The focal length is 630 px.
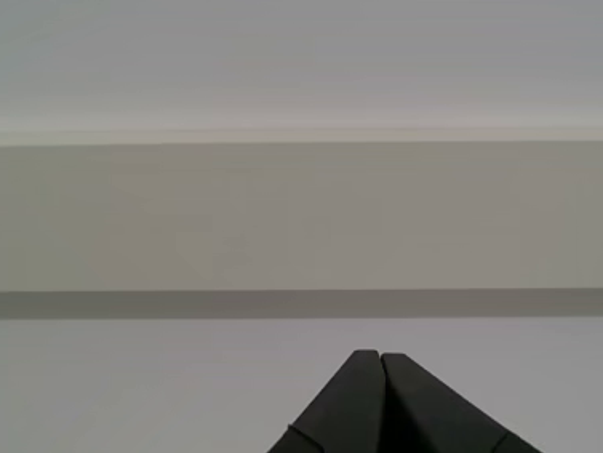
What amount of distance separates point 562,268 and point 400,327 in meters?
0.117

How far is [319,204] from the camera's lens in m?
0.370

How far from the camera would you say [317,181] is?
35.9cm

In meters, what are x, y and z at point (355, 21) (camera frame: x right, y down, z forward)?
(0.028, -0.103, 0.321)

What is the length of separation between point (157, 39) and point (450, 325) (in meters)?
0.271

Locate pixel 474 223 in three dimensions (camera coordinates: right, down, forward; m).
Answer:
(0.107, -0.002, 0.388)

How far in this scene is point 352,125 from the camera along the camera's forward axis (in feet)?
1.111

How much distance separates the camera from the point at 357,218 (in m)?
0.382

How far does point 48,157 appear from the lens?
0.343 meters

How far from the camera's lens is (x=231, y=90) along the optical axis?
0.334 metres

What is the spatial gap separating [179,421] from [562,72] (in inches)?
12.45

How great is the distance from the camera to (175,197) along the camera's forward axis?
0.350 m

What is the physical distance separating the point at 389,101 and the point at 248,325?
19.2 cm

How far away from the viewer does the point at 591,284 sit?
1.351 ft

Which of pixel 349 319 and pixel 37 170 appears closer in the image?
pixel 37 170

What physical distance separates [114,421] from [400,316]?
0.687 feet

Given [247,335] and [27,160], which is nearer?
[27,160]

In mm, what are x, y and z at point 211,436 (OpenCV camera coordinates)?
(-61, 143, 422)

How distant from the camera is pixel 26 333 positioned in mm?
441

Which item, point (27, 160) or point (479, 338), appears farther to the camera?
point (479, 338)

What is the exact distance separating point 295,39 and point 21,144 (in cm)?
15.7
